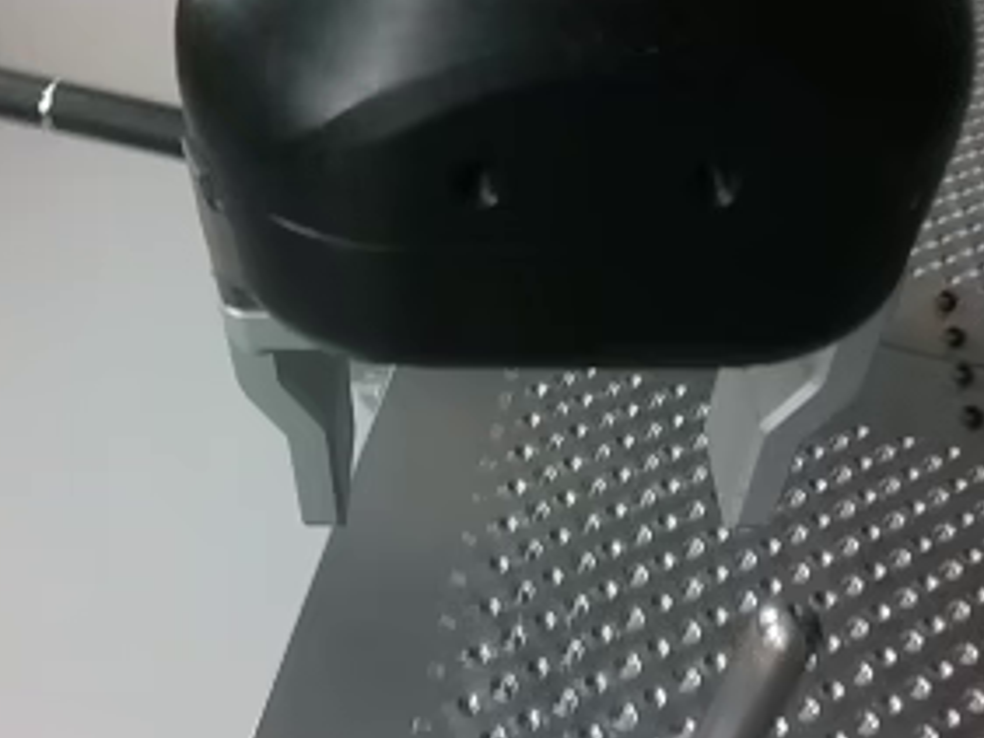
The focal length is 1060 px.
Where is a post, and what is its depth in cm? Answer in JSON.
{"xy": [737, 708], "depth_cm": 19.3}
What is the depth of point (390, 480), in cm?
40.9
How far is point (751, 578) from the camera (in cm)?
39.7
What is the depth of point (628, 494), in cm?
41.9
